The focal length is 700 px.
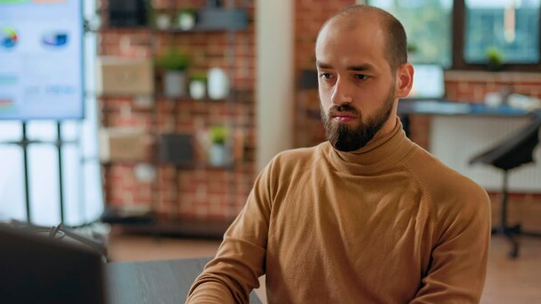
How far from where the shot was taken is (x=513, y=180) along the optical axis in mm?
5399

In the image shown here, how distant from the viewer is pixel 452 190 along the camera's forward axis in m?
1.28

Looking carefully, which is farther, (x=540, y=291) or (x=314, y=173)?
(x=540, y=291)

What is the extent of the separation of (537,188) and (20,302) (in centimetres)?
531

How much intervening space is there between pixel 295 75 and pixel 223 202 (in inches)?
50.1

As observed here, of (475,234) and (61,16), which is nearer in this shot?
(475,234)

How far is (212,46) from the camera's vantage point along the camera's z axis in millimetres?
4778

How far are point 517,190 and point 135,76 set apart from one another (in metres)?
3.03

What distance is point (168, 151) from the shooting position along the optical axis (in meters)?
4.67

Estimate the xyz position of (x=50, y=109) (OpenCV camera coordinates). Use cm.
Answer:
(-101, -20, 324)

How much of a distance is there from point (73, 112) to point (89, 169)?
1.74 meters

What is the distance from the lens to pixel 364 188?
54.0 inches

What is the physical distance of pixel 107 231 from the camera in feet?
16.4

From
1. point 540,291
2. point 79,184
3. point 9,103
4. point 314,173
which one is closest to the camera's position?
point 314,173

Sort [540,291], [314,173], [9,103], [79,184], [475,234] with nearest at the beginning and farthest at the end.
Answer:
[475,234] → [314,173] → [9,103] → [540,291] → [79,184]

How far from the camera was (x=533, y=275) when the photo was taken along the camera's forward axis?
13.3 ft

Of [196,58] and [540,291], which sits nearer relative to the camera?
[540,291]

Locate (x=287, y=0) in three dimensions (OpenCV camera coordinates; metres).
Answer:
(0.12, -1.12, 5.21)

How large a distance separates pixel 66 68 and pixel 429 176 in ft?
7.59

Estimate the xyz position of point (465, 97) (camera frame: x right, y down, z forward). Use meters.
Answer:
(1.52, -0.43, 5.49)

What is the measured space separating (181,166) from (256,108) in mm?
700

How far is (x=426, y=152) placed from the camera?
1382 millimetres

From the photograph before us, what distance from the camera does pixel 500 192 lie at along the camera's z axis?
18.0ft
